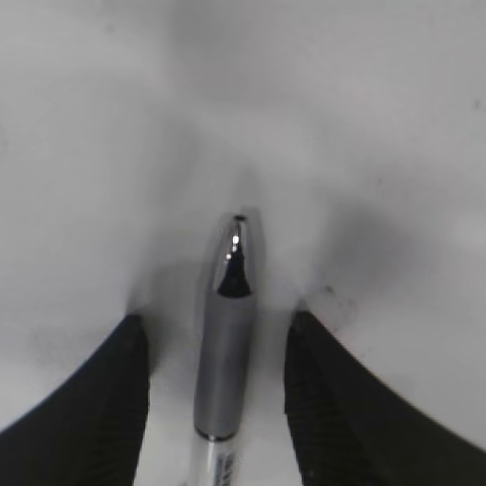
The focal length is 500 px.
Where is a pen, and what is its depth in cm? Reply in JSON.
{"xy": [231, 299], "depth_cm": 10.5}
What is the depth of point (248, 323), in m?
0.108
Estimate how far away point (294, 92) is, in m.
0.094
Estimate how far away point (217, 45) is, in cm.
9.1
